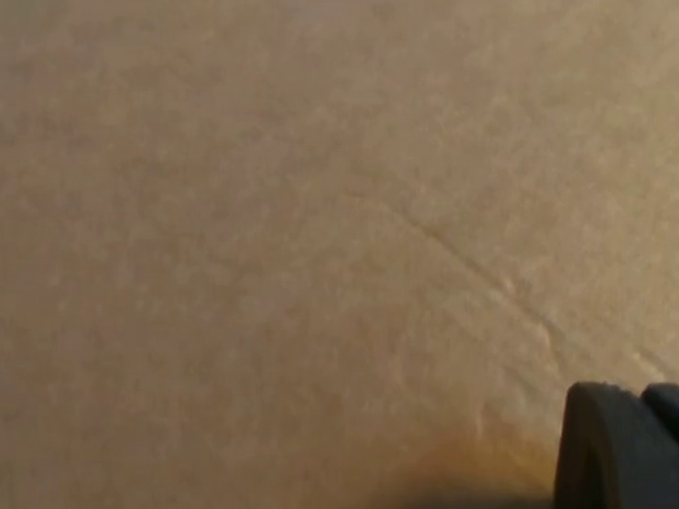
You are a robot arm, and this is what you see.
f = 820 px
Operator: how far away is the spot at pixel (607, 418) from the camera in this shot
Measure in centimetres.
Robot: 10.2
Operator: Let me know whether the spot at pixel (421, 240) is farther from the camera than 40 centimeters. Return a boolean.
Robot: false
Operator: I want to know how far the spot at pixel (23, 168) is from the camera. Measure in centimetres.
Robot: 18.3
Operator: How far do you reckon the shoe box at (227, 209) is from the spot at pixel (126, 166) (centimetres)?
Robot: 2.6
Operator: Please verify whether the lens is less than 40 centimeters from the shoe box at (227, 209). Return a boolean.
Robot: true
Operator: how far the spot at pixel (421, 240) from the spot at pixel (23, 168)
Measure in centimetres.
Robot: 9.1
